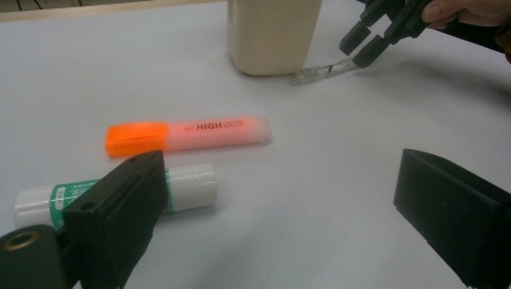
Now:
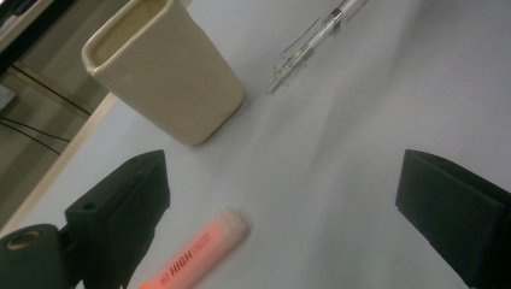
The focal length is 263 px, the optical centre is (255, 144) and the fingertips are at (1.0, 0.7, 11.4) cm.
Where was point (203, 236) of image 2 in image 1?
[237, 120]
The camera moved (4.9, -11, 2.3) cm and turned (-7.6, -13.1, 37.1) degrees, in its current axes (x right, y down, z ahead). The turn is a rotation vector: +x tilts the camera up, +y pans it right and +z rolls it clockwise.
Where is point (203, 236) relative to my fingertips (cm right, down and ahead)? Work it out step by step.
Same point in image 1: (237, 120)
Lens distortion: small
Corrected for the turn = (237, 120) rotated by (7.6, 13.1, -37.1) degrees = (271, 83)
Parallax in y = 83 - 236 = -153 px
Pixels from centre = 83 - 144 = -61 px
Depth = (focal length * move down - pixels from centre * move ahead) / parallax = (263 * (-11) - (-61) * 2.3) / (-153) = (-2893 - (-140.3)) / (-153) = -2752.7 / (-153) = 18.0 cm
Right of the camera = (x - centre x) * depth / focal length = (203 - 255) * 18.0 / 263 = -3.6 cm
Down from the camera = (y - centre y) * depth / focal length = (236 - 144) * 18.0 / 263 = 6.3 cm
Offset = (right, down, depth) - fingertips = (-3.6, 6.3, 18.0) - (1.0, 0.7, 11.4) = (-4.6, 5.6, 6.6) cm
If I closed now, would that point be between the fingertips? no
